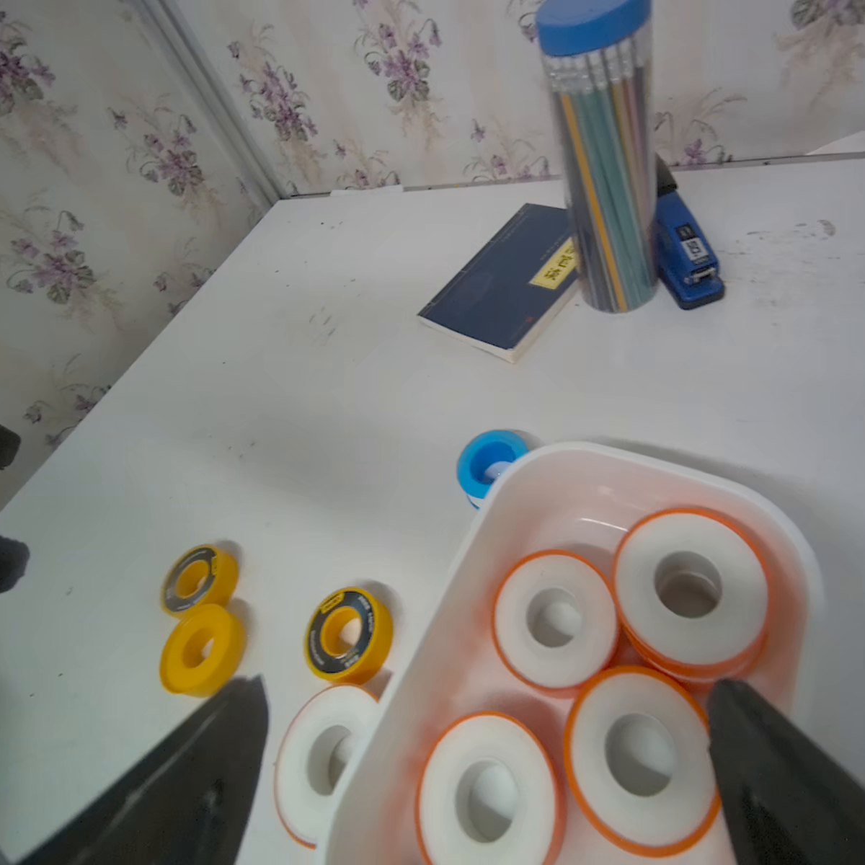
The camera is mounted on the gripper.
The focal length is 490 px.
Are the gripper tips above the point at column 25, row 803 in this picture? Yes.
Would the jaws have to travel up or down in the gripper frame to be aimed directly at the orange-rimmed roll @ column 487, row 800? Down.
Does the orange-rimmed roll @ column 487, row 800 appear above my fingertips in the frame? No.
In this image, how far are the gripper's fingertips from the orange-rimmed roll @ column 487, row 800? 7.9 inches.
